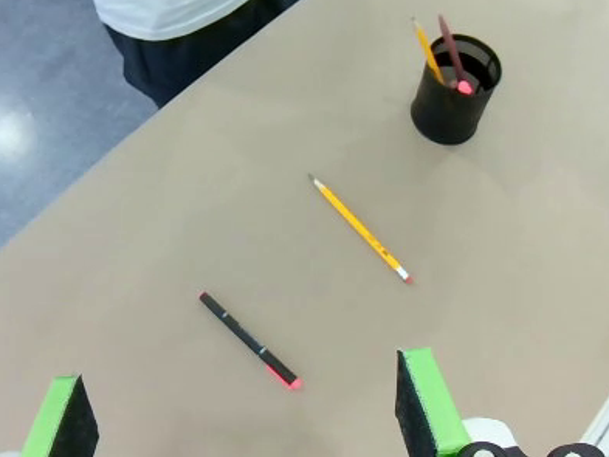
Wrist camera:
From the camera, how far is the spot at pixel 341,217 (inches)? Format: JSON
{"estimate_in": 23.7}
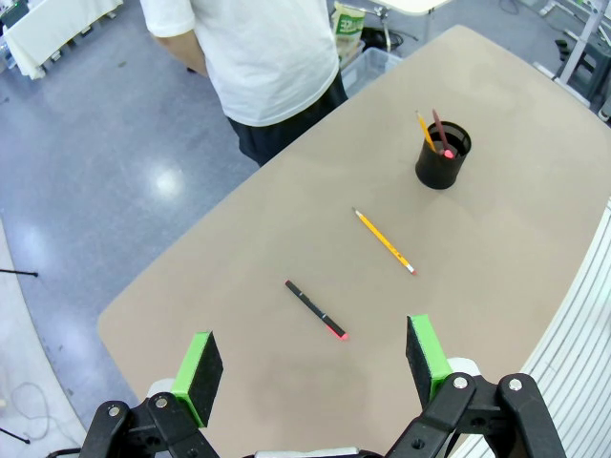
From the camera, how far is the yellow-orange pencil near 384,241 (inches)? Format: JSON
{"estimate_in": 22.9}
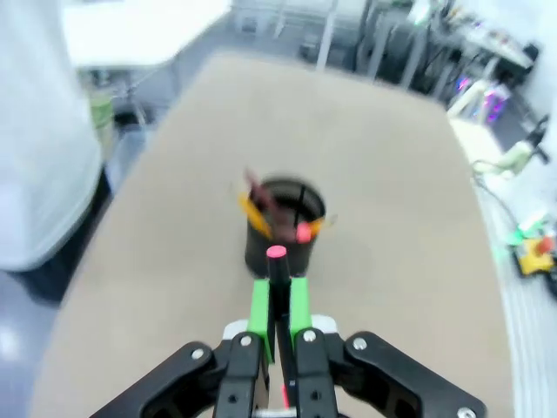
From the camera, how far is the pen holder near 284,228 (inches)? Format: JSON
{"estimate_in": 12.1}
